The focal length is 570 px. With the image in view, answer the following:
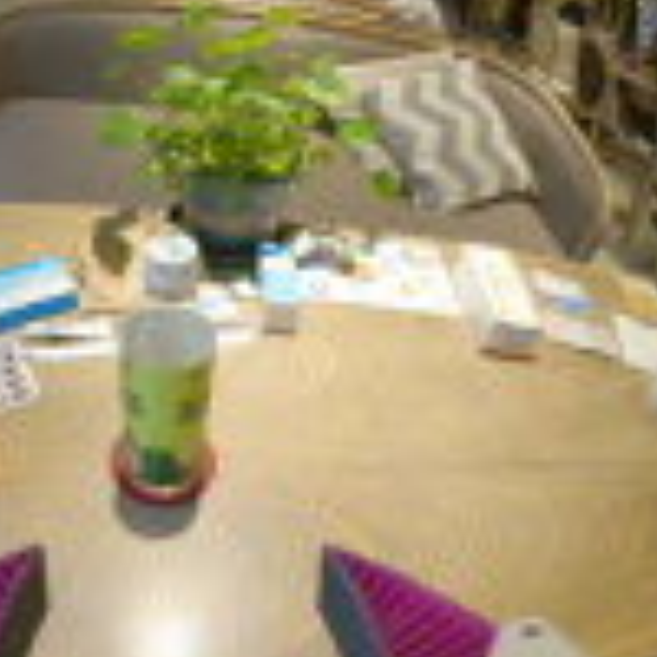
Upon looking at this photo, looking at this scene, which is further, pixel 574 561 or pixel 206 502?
pixel 574 561

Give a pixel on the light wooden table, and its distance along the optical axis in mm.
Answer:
(436,528), 470 mm

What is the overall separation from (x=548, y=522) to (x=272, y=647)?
288 mm

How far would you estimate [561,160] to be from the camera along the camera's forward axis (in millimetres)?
1449

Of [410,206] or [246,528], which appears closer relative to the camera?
[246,528]

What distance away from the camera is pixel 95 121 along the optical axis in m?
1.323

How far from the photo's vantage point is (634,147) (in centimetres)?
295.0

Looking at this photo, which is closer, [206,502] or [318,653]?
[318,653]

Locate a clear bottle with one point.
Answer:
(167, 377)

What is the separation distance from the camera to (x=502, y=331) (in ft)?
2.114

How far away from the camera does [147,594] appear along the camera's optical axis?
36.8cm

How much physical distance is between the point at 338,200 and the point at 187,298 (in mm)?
1058

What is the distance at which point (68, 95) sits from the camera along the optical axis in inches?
55.11

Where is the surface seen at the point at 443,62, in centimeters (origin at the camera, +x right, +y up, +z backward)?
(36.0, 73.6, -147.7)

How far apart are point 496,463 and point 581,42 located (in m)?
3.081

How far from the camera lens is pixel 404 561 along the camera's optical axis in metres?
0.440

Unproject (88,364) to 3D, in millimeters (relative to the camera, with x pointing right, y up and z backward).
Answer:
(-228, -35, -516)

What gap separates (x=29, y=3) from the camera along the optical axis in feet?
4.239

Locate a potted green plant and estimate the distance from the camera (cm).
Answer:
[246, 128], 56.8 cm

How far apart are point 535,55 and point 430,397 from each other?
3.964 m
